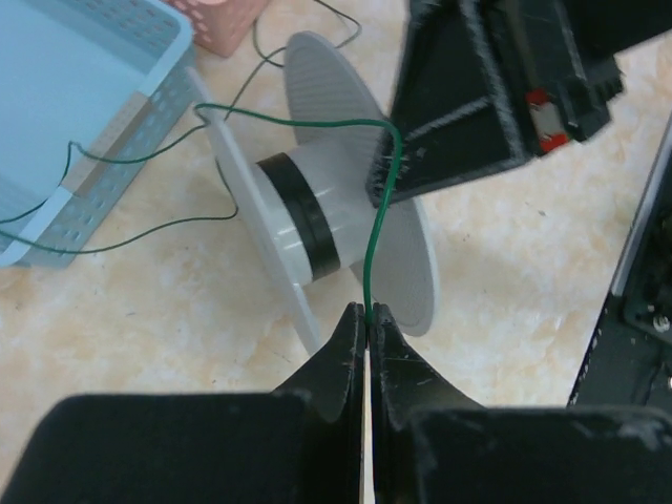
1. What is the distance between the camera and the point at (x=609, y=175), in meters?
0.418 meters or so.
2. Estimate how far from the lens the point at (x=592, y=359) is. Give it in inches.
The camera is 15.1 inches from the point at (x=592, y=359).
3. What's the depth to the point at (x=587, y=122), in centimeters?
Around 13.7 centimeters.
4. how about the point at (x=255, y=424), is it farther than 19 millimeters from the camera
Yes.
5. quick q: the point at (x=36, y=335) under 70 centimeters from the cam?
Yes.
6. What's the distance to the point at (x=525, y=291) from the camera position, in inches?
15.5 inches, roughly.
